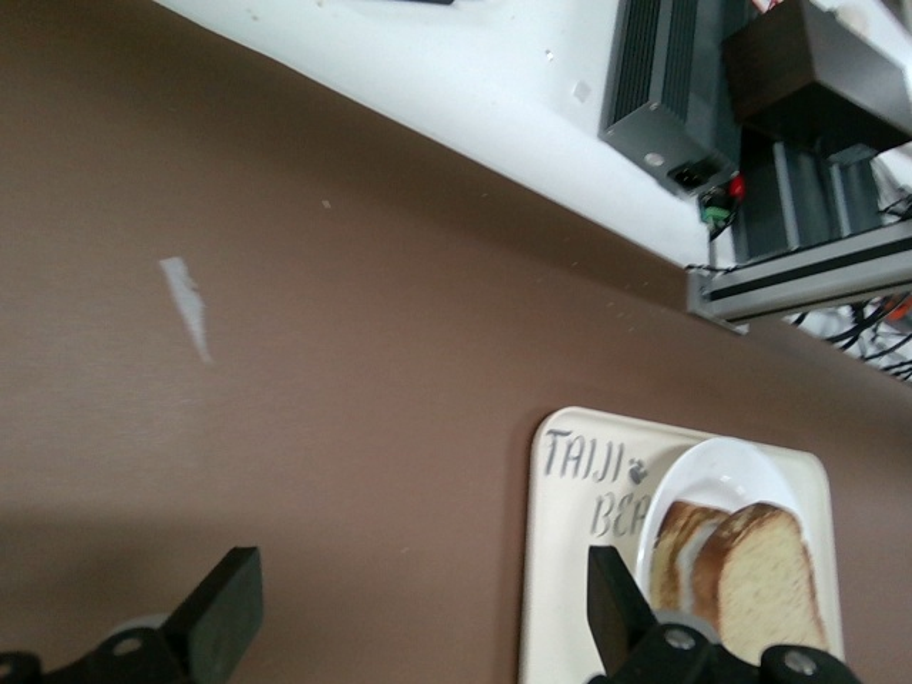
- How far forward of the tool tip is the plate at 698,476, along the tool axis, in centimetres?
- 25.7 centimetres more.
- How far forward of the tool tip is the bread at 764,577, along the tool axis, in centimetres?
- 19.3 centimetres more.
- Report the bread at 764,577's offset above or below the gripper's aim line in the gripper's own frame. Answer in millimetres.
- Go 109 millimetres down.
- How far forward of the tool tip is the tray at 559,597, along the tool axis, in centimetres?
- 18.3 centimetres more.
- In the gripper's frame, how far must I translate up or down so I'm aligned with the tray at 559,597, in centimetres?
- The up/down move of the end effector in its own frame that lines it up with the tray at 559,597 is 11.6 centimetres down.
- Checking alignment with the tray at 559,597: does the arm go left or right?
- Pretty sure it's right.
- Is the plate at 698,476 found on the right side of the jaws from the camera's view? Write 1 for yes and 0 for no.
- 1
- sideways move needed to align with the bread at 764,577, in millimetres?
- 213 millimetres to the right, approximately.
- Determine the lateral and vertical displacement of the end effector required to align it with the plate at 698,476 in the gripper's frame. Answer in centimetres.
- It's 19.4 centimetres to the right and 6.0 centimetres down in the gripper's frame.
